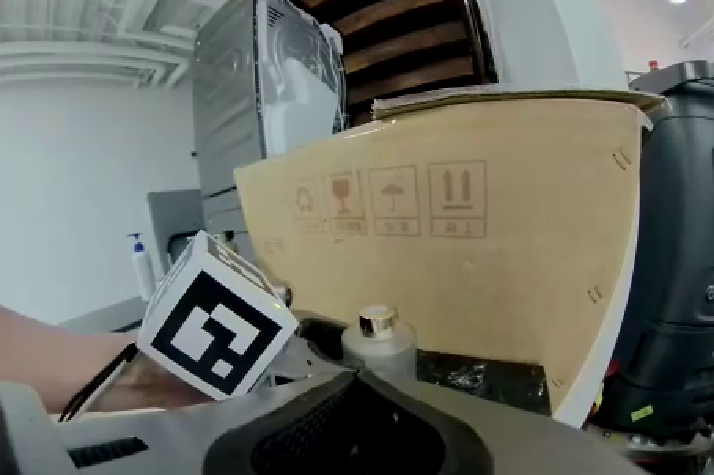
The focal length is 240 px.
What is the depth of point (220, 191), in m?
0.86
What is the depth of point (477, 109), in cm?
16.1
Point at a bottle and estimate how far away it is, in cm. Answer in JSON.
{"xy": [381, 342], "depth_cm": 17.9}
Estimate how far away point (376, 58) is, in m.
1.41
